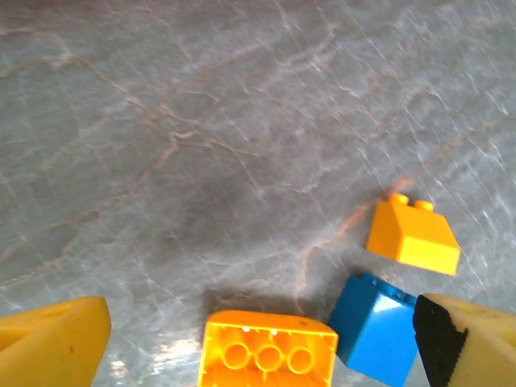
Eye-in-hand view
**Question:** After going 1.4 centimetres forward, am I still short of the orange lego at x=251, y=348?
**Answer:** Yep

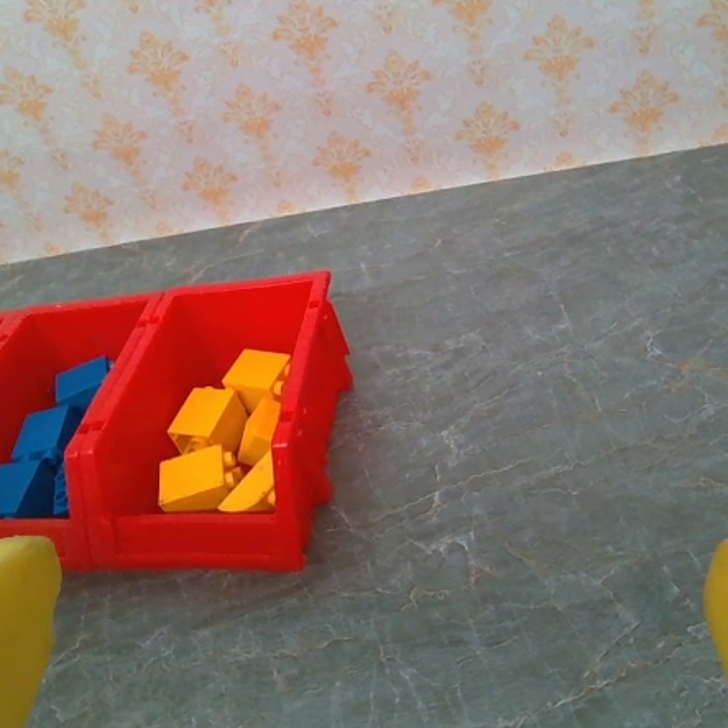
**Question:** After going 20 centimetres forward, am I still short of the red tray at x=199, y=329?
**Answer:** Yep

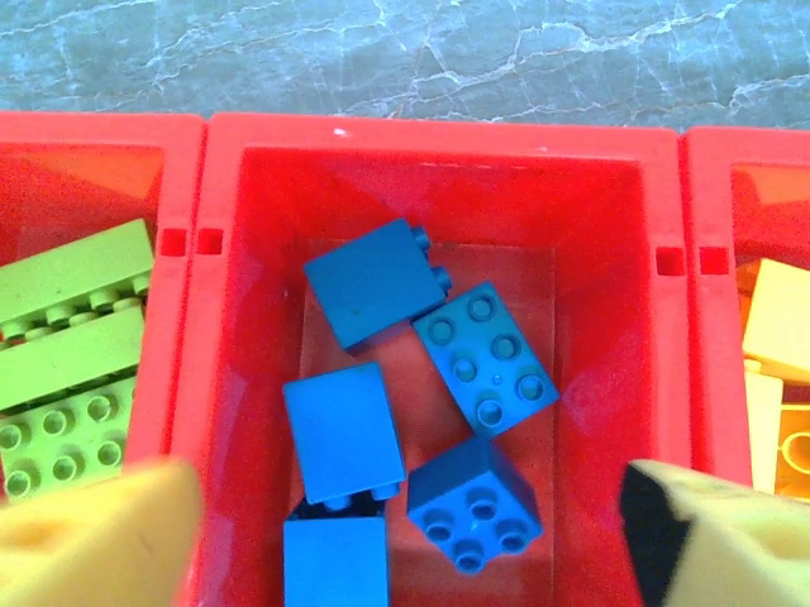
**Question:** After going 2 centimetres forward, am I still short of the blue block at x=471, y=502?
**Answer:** Yep

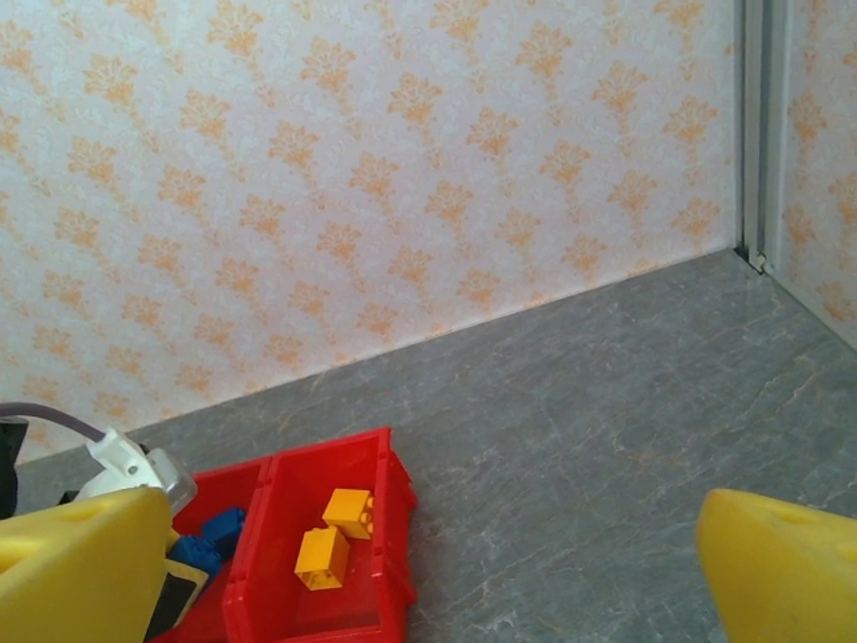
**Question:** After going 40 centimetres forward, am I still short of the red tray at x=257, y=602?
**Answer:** Nope

